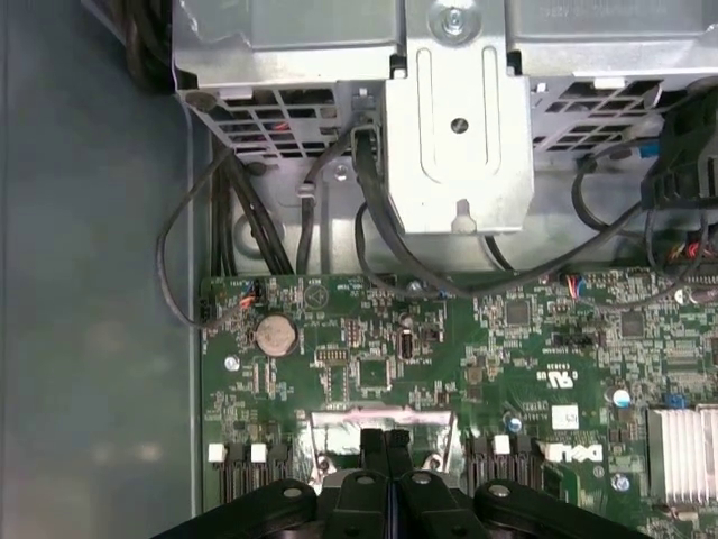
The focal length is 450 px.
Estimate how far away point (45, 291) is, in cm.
11.8
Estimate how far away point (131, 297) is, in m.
0.168
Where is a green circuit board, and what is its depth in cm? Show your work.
Position in the image: (532, 364)
Opposite edges: (202, 396), (647, 409)
Size in the image = sqrt((647 - 202)^2 + (409 - 396)^2) = 445 px
Physical size: about 22.6 cm
Distance from the camera = focal length * physical size / size in the image = 450 * 22.6 / 445 = 22.9 cm
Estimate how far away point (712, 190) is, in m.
0.152
